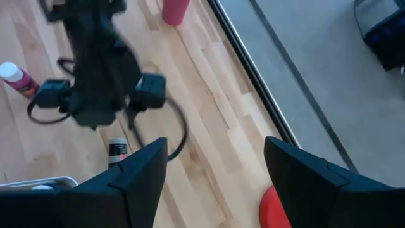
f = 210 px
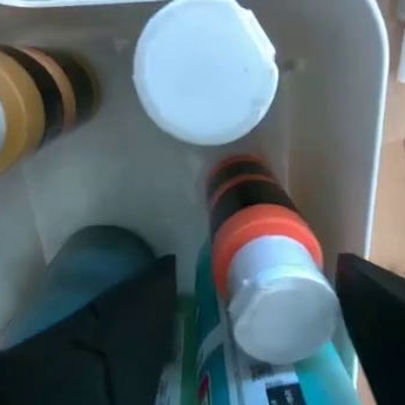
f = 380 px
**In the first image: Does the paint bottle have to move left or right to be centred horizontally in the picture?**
Right

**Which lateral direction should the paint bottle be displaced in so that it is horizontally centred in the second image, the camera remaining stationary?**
Left

